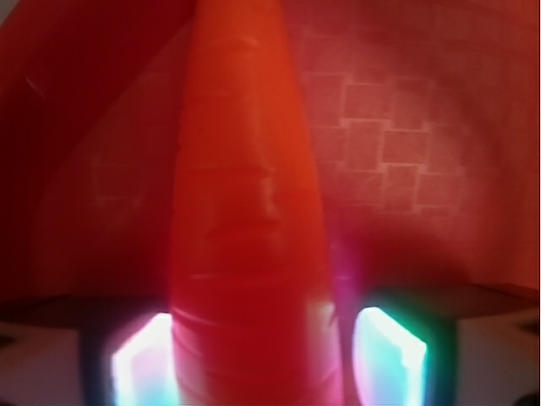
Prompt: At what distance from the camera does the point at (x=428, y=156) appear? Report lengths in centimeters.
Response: approximately 6.8 cm

